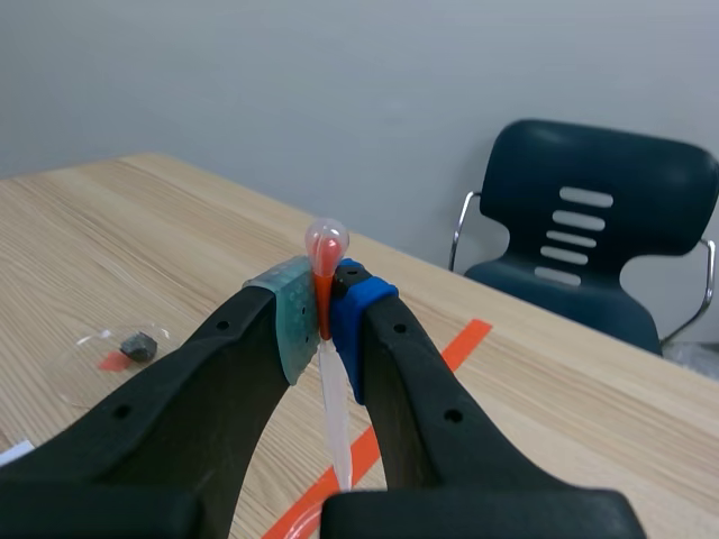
**How far does the dropper located at x=327, y=240 lie from the point of view of this shot?**
11.7 cm.

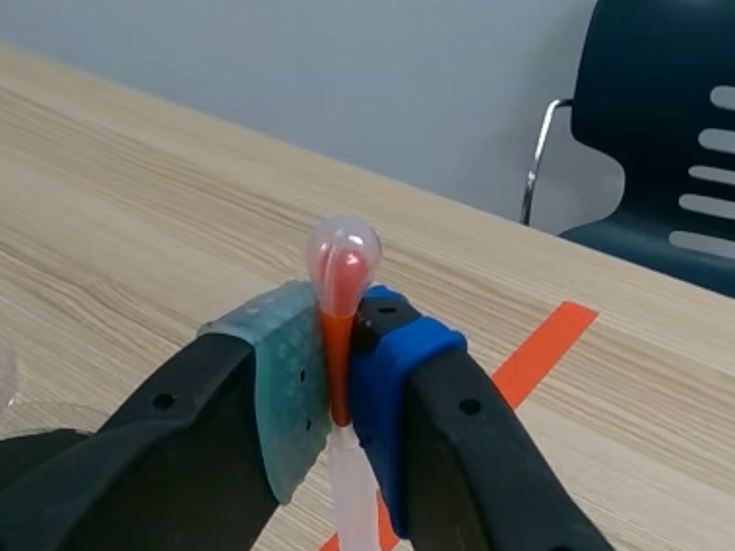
**How far does the dropper located at x=344, y=255 lie from the point of view of this shot?**
11.7 cm.

